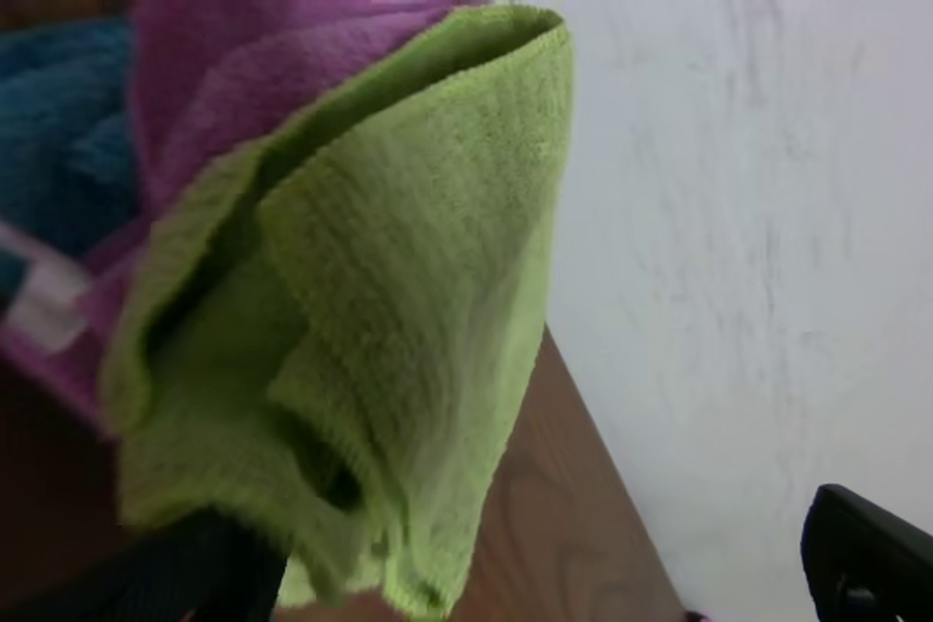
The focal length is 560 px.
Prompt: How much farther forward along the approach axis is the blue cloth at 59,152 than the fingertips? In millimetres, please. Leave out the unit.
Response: 68

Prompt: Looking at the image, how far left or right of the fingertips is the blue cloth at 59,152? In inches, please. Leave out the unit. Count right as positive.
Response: -4.6

